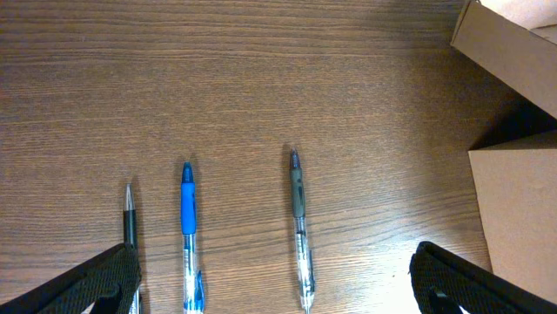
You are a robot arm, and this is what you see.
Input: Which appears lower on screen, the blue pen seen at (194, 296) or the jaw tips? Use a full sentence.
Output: In the shot, the blue pen seen at (194, 296) appears lower than the jaw tips.
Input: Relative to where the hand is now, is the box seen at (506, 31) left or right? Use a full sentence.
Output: The side of the gripper that the box seen at (506, 31) is on is the right.
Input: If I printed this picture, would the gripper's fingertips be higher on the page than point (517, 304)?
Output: Yes.
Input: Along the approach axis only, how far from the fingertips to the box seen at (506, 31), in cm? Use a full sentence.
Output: In the pointing direction, the distance still to close between the jaws and the box seen at (506, 31) is 14.7 centimetres.
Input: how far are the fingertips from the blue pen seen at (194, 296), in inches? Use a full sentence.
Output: The Euclidean distance from the gripper fingertips to the blue pen seen at (194, 296) is 6.7 inches.
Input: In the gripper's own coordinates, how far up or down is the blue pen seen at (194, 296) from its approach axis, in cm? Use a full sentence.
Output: The gripper's vertical error to the blue pen seen at (194, 296), expressed in its own frame, is 13.1 centimetres down.
